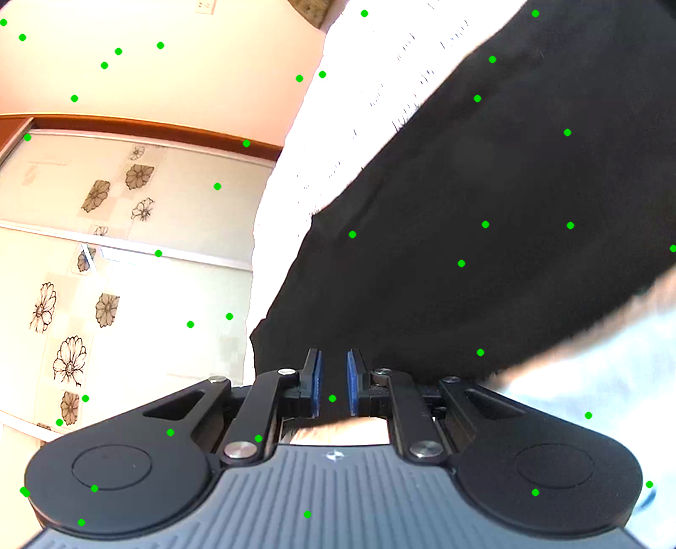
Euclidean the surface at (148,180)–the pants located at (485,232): 160 cm
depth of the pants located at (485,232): 12 cm
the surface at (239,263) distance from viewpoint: 124 cm
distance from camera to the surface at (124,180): 123 cm
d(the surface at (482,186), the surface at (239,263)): 120 cm
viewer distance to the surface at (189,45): 107 cm
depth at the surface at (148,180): 129 cm
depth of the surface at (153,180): 130 cm
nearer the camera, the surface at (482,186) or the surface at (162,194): The surface at (482,186)
